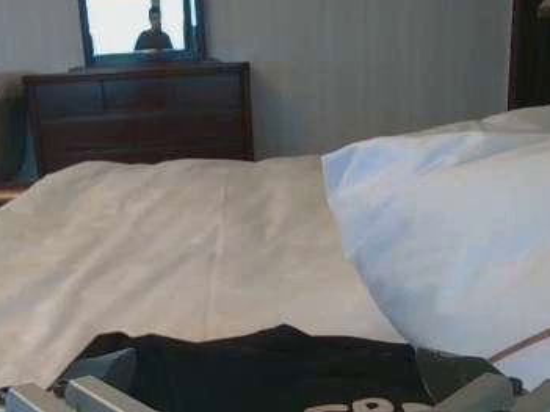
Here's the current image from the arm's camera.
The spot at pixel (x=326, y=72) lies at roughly 3.7 m from the camera.
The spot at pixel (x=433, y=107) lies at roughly 3.8 m from the camera.
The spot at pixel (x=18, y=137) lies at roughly 3.3 m from the camera.
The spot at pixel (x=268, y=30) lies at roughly 3.6 m from the camera.
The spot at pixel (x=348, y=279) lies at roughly 0.8 m from the camera.
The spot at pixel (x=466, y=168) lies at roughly 0.5 m from the camera.
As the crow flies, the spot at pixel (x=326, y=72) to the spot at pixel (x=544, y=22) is 1.2 m.
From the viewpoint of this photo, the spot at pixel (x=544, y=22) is 3.5 m away.
